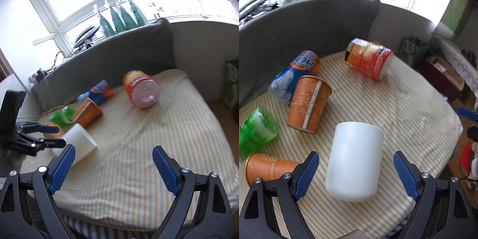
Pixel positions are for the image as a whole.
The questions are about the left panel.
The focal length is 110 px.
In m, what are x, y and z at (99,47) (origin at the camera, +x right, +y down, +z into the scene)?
(-0.076, -0.279, 0.372)

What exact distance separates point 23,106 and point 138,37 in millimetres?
768

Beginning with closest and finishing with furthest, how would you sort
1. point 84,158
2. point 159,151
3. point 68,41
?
point 159,151
point 84,158
point 68,41

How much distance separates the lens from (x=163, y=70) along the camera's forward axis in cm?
40.8

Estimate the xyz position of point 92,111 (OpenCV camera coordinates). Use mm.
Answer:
(-80, -22, 325)

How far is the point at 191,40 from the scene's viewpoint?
28.7 centimetres

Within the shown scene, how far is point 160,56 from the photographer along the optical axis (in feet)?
1.205

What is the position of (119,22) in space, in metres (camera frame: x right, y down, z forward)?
(0.010, -0.484, 0.414)

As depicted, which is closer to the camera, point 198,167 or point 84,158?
point 198,167

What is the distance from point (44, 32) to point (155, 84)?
4.352ft

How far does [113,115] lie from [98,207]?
24.9 centimetres

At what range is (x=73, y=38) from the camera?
974 millimetres

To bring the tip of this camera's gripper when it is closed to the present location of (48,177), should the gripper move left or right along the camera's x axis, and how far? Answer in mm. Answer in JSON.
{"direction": "left", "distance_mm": 44}

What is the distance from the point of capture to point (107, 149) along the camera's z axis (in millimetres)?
256

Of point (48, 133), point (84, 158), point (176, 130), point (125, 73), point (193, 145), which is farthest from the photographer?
point (125, 73)

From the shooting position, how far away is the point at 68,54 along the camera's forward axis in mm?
1052

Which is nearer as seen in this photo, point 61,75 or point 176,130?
point 176,130

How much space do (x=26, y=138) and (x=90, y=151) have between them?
161 mm

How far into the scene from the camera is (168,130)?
0.727 ft

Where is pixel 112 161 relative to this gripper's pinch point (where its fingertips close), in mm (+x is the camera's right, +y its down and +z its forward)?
(-7, 56, 98)

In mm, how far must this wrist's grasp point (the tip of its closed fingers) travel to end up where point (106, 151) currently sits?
130

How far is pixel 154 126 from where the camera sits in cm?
24.6

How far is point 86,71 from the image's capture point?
0.448m

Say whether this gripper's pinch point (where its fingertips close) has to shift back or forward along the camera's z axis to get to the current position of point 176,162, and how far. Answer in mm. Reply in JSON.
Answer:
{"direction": "back", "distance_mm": 50}

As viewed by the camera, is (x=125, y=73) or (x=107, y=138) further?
(x=125, y=73)

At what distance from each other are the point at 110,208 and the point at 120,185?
50 millimetres

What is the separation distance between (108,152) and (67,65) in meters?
0.421
